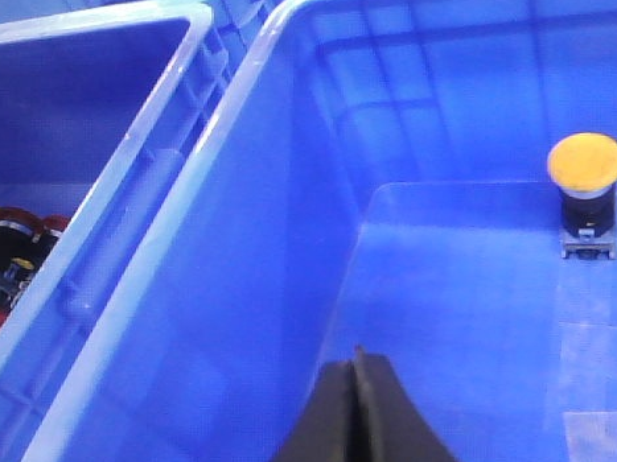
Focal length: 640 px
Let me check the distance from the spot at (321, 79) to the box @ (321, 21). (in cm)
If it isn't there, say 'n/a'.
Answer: Roughly 3.4 centimetres in a straight line.
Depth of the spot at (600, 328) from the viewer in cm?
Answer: Maybe 34.2 centimetres.
